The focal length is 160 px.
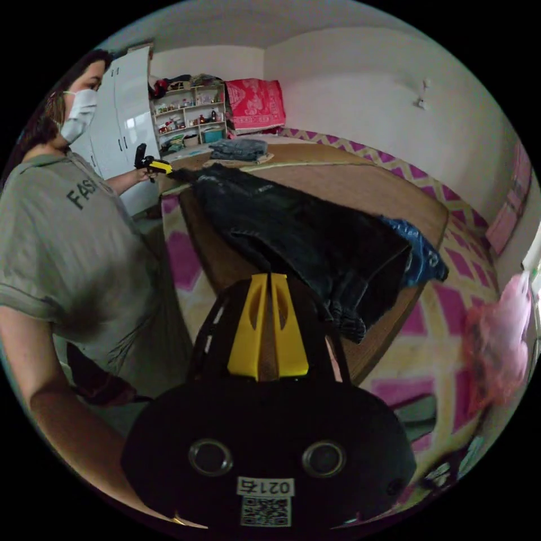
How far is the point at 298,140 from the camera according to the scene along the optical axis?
2.014 m

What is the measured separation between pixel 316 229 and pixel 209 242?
34.4 centimetres

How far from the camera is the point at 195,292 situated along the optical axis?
0.385 meters

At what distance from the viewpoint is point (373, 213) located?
2.039ft

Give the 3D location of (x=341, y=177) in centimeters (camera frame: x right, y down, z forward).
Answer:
(47.7, -67.1, 91.8)

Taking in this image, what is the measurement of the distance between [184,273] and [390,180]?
1745 millimetres

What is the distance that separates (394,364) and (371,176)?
4.612ft

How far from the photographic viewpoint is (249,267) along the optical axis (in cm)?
41.9

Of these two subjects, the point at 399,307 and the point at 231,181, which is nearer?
the point at 399,307

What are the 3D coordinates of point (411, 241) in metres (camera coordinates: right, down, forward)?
(0.488, -0.116, 0.422)

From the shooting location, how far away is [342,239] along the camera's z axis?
17.26 inches

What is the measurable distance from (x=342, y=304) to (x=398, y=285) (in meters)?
0.181

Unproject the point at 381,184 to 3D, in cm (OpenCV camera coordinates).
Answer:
(84.9, -69.6, 94.1)

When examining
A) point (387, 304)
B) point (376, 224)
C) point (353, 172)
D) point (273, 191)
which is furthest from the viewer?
point (353, 172)

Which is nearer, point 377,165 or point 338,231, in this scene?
point 338,231

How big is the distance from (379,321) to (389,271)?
133mm

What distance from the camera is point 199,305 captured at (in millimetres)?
365

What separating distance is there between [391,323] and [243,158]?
1.230 m

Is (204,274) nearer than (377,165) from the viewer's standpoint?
Yes

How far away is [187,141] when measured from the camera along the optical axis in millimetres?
2066

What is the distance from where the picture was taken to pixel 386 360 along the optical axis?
0.280 m

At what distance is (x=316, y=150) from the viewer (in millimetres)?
1480

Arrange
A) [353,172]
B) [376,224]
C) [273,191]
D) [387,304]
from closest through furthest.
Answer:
[387,304]
[376,224]
[273,191]
[353,172]
